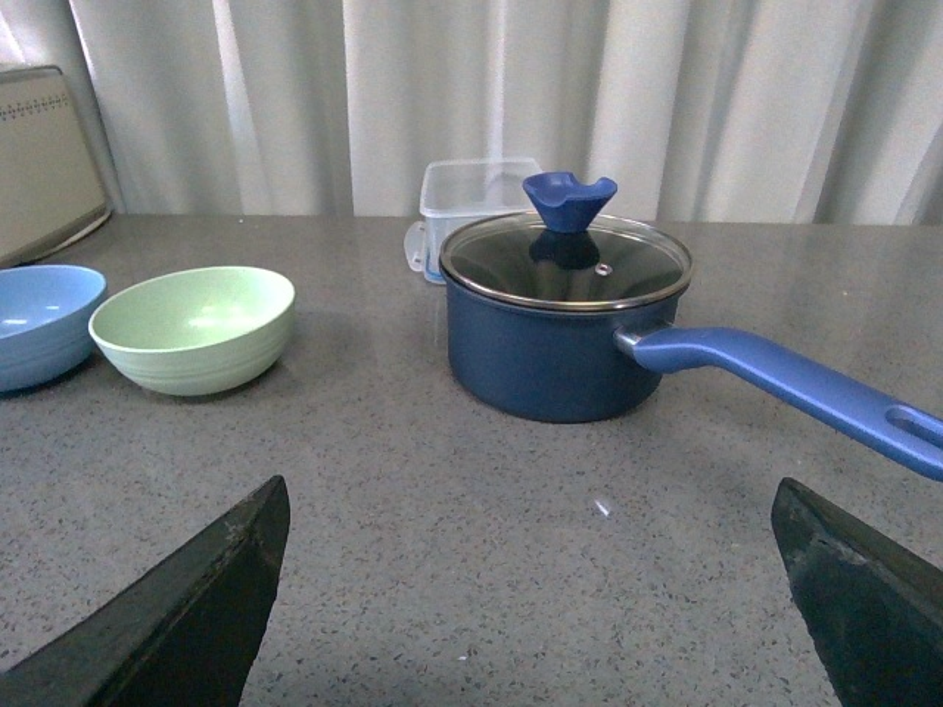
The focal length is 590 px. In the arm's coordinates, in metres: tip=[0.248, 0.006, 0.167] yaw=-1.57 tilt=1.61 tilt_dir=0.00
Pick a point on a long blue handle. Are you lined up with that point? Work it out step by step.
Long blue handle: at (899, 430)
Going straight down, the gripper lands: below the picture
Gap right in the picture ≈ 0.158 m
Gap up in the picture ≈ 0.112 m
Picture right, in the arm's axes = (cos(yaw), sin(yaw)) = (cos(-1.57), sin(-1.57)) = (0.001, -1.000)
Picture up, in the arm's axes = (-sin(yaw), cos(yaw)) = (1.000, 0.001)
Move = gap right · picture right + gap up · picture up = 0.158 · (0.001, -1.000) + 0.112 · (1.000, 0.001) = (0.112, -0.158) m
Goal = tip + move = (0.248, 0.006) + (0.112, -0.158) = (0.360, -0.152) m
Distance to move = √(0.112² + (-0.158)²) = 0.194 m
Lined up (within 0.02 m)? 0.194 ≥ 0.02, so no
